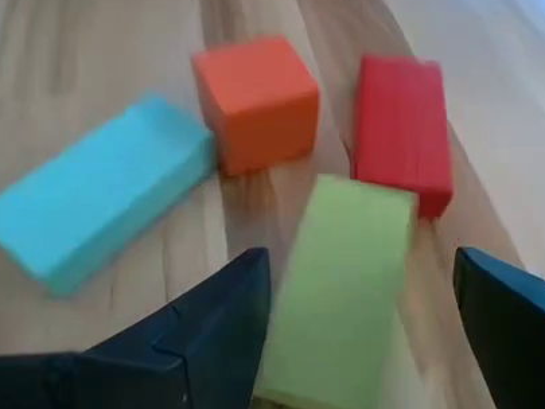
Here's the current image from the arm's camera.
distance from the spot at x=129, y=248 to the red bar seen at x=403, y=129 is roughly 3.6 inches
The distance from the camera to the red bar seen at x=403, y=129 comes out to 5.4 inches.
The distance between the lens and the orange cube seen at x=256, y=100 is 4.9 inches.
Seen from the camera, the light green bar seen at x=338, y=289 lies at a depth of 4.2 inches.
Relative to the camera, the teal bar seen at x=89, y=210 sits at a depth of 4.8 inches.
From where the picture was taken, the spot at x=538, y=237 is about 5.2 inches away.
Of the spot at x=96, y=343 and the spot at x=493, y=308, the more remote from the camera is the spot at x=96, y=343.
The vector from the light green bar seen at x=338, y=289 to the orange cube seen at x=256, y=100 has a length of 2.3 inches.
